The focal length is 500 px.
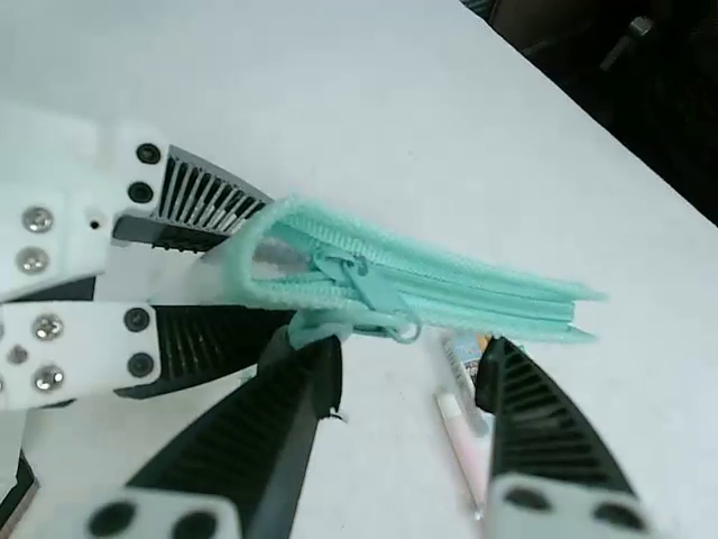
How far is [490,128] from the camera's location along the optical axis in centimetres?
42.8

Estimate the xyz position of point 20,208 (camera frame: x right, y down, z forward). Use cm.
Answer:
(-7.2, -1.3, 10.4)

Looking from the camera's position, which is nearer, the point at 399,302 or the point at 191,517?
the point at 191,517

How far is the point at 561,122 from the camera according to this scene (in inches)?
17.66

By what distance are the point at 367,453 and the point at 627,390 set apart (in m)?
0.18

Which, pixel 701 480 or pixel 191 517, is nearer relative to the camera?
pixel 191 517

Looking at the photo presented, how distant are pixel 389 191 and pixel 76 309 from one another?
0.28 meters

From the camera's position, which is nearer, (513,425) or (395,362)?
(513,425)

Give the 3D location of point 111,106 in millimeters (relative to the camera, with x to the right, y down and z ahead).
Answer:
(-183, -115, 357)

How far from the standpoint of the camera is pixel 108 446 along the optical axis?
0.850 feet

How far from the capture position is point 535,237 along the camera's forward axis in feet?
1.25

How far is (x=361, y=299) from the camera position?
12.4 centimetres

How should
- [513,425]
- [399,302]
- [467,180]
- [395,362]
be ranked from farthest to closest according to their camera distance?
1. [467,180]
2. [395,362]
3. [399,302]
4. [513,425]

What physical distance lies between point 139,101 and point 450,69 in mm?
259

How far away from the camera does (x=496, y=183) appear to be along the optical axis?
400 mm

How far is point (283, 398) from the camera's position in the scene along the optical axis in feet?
0.34

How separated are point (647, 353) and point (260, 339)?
1.018 feet

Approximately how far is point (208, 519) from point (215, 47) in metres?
0.41

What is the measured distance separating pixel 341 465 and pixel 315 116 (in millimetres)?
256

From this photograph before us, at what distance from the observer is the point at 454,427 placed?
29.6cm

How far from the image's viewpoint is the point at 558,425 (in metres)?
0.10

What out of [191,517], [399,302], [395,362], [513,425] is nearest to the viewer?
[191,517]

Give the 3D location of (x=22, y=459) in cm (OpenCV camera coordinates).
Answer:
(-16.6, 9.1, 24.1)
